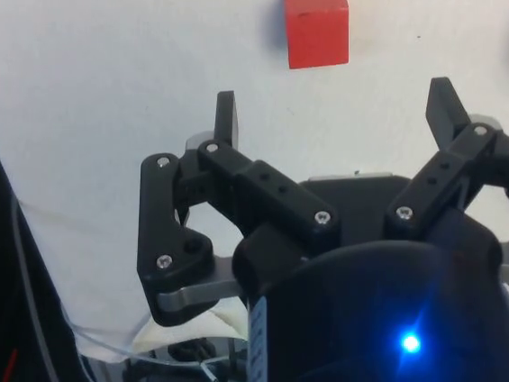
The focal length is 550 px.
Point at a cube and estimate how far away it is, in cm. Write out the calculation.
Position in the image: (315, 25)
Endpoints: (286, 29), (348, 23)
Span in the image = √((348 - 286)² + (29 - 23)²) = 62 px
True span ≈ 4.8 cm
Distance = focal length · true span / span in the image = 550 · 4.8 / 62 = 42.6 cm
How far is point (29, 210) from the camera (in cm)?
64.1
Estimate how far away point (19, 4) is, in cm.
47.9
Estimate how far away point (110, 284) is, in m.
0.729
